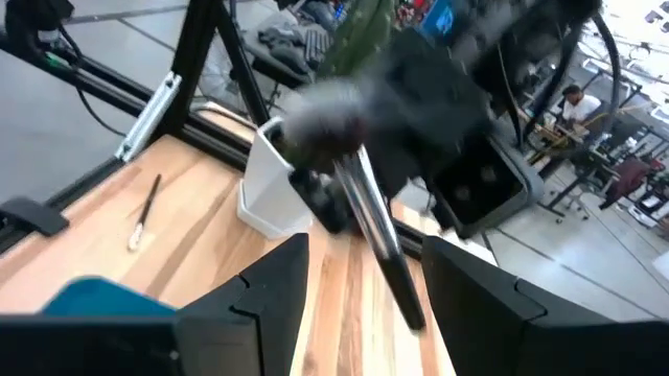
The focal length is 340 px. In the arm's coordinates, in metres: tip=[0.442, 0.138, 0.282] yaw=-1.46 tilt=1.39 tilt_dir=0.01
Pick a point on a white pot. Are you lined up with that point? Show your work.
White pot: pixel (273, 210)
Where the gripper would land if lowered vertically: below the image
Offset right in the image: about 0.011 m
Offset up in the image: about 0.311 m
Image right, in the arm's axes = (cos(yaw), sin(yaw)) = (cos(-1.46), sin(-1.46)) = (0.111, -0.994)
Image up, in the arm's axes = (-sin(yaw), cos(yaw)) = (0.994, 0.111)
Move = offset right * image right + offset up * image up = 0.011 * (0.111, -0.994) + 0.311 * (0.994, 0.111) = (0.310, 0.024) m
New position = tip + move = (0.442, 0.138) + (0.310, 0.024) = (0.752, 0.162) m
Length of the move = sqrt(0.310^2 + 0.024^2) = 0.311 m
Lined up (within 0.02 m)? 0.311 >= 0.02, so no
